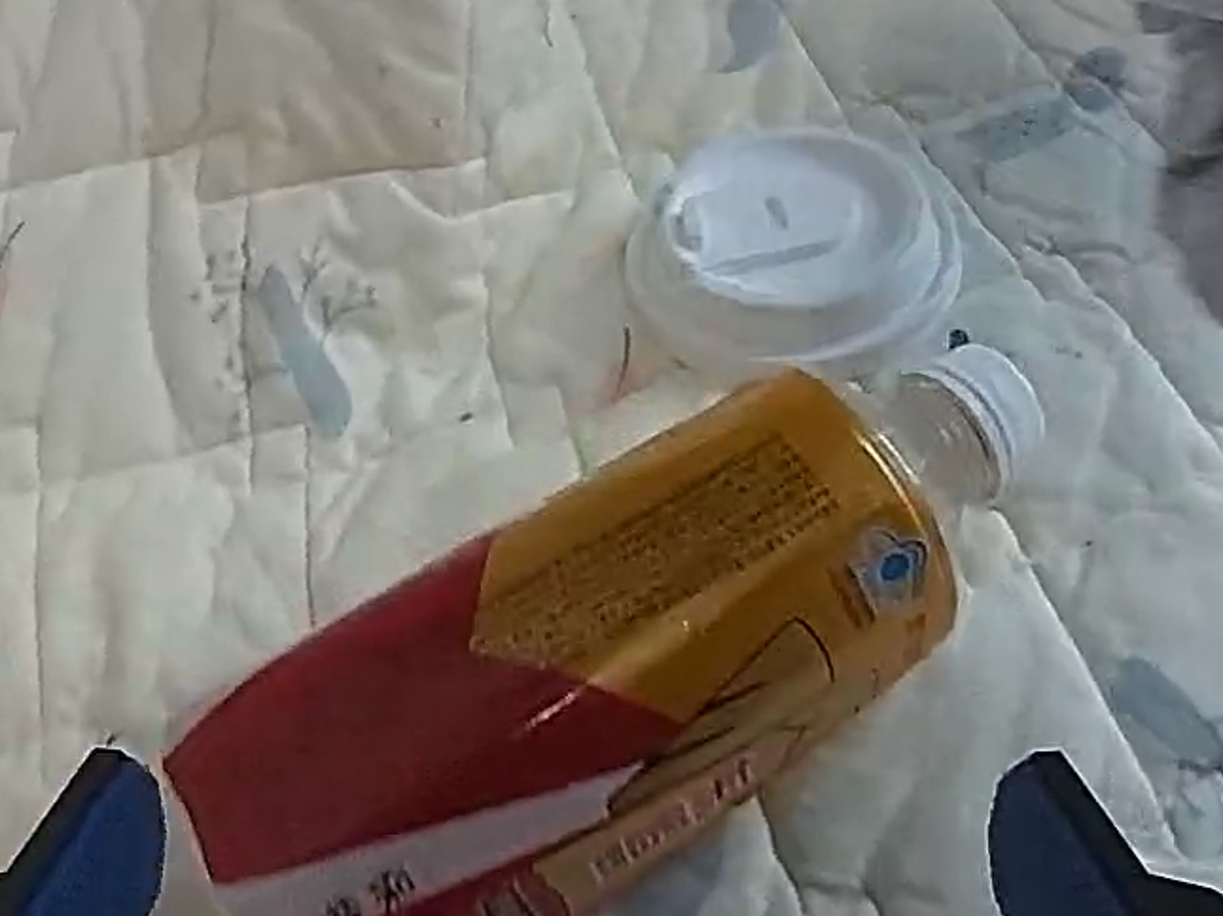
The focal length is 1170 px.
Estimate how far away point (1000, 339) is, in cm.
28.7
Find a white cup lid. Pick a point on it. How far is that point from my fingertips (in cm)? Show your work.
Where the fingertips would meet: at (576, 754), depth: about 13.1 cm
White cup lid: at (794, 250), depth: about 30.1 cm
Forward = object depth - fingertip depth = 30.1 - 13.1 = 17.0 cm
Right of the fingertips: about 5.7 cm
Down from the fingertips: about -8.7 cm
Straight-line distance = sqrt(forward^2 + right^2 + down^2) = sqrt(17.0^2 + 5.7^2 + (-8.7)^2) = 19.9 cm
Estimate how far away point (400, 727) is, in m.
0.176
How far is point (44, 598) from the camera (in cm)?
27.3
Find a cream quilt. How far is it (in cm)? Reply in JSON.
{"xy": [116, 288], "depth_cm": 29.3}
